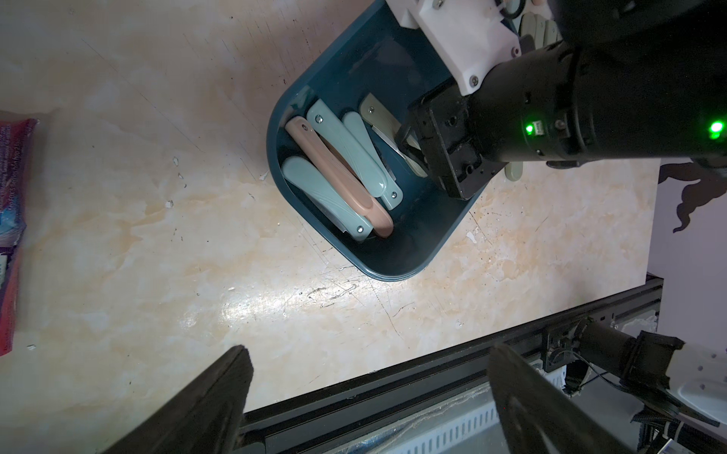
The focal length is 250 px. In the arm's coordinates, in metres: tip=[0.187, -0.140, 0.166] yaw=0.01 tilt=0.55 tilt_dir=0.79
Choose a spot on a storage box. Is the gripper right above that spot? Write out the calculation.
Storage box: pixel (392, 275)
Going straight down, the gripper lands at: (298, 264)
Error right in the image: about 0.064 m
Error up in the image: about -0.001 m
Image right, in the arm's axes = (cos(yaw), sin(yaw)) = (cos(0.01), sin(0.01)) = (1.000, 0.010)
Image up, in the arm's axes = (-sin(yaw), cos(yaw)) = (-0.010, 1.000)
Move = error right * image right + error up * image up = 0.064 * (1.000, 0.010) + (-0.001) * (-0.010, 1.000) = (0.064, 0.000) m
New position = tip + move = (0.187, -0.140) + (0.064, 0.000) = (0.251, -0.140) m
Length of the move = sqrt(0.064^2 + 0.000^2) = 0.064 m
Lined up (within 0.02 m)? 0.064 >= 0.02, so no
